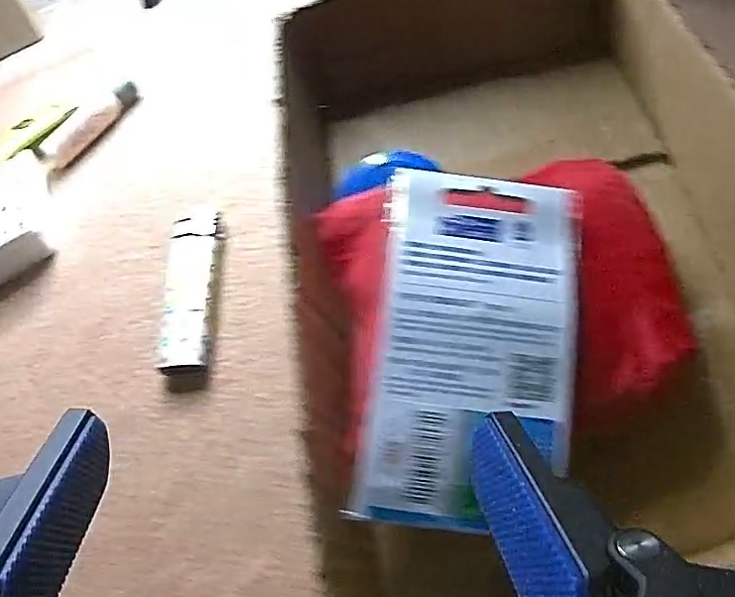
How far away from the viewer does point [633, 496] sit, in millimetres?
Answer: Maybe 192 mm.
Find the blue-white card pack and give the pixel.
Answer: [471, 323]
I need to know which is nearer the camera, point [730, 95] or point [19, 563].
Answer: That would be point [19, 563].
